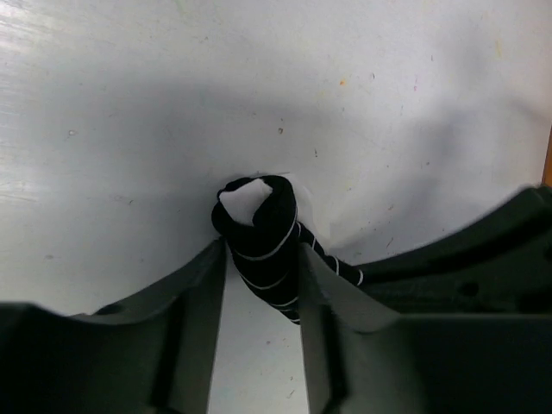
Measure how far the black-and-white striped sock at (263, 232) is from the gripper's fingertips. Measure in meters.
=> 0.013 m
